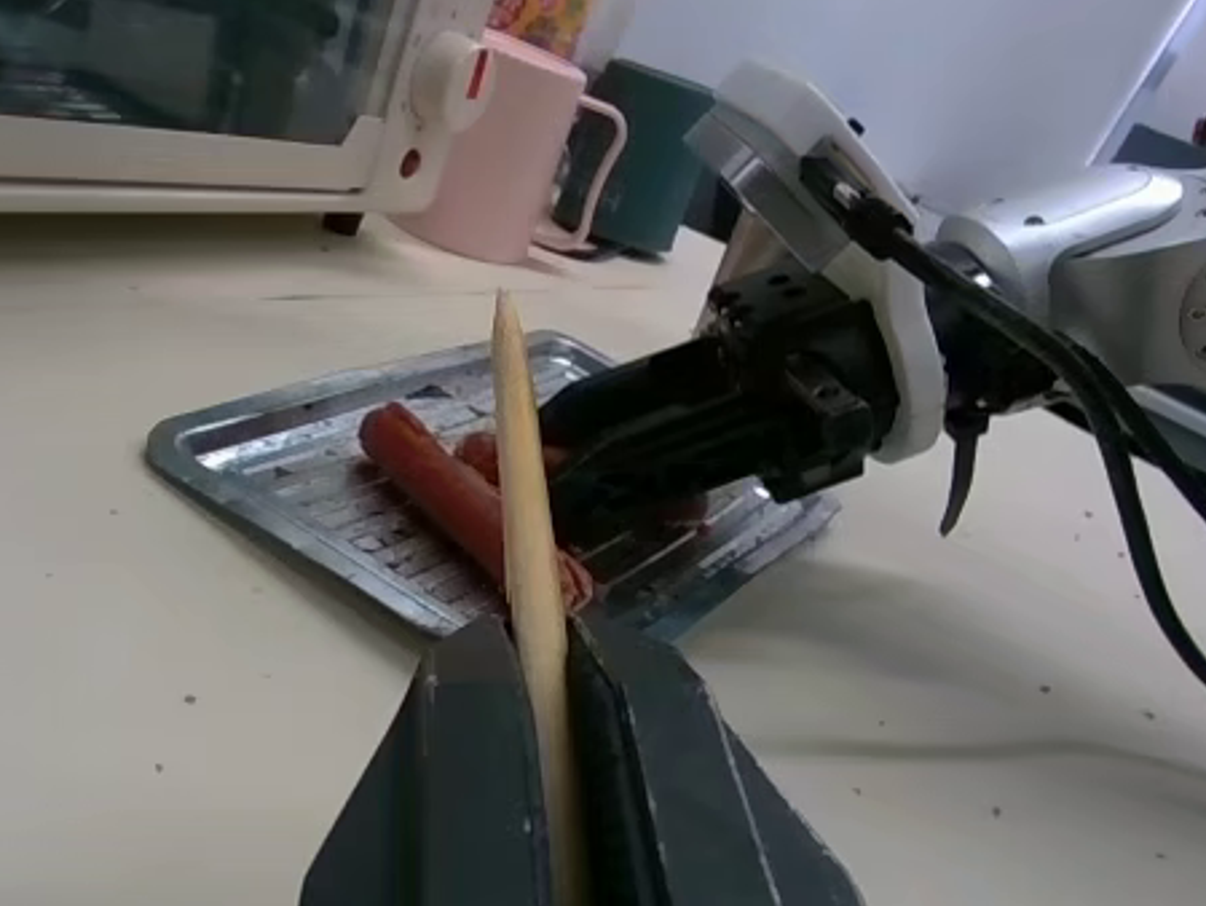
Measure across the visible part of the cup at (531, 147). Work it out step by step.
Physical span ≈ 10.5 cm
Endpoints: (479, 258), (571, 64)
Apparent span = sqrt((571 - 479)^2 + (258 - 64)^2) = 215 px
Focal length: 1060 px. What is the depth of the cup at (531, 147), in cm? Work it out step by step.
Distance from the camera = focal length * physical span / apparent span = 1060 * 10.5 / 215 = 51.8 cm
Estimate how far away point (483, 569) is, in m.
0.273
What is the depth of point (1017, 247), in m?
0.284
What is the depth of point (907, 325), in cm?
27.5
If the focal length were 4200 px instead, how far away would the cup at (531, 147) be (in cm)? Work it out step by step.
Distance from the camera = focal length * physical span / apparent span = 4200 * 10.5 / 215 = 205.1 cm
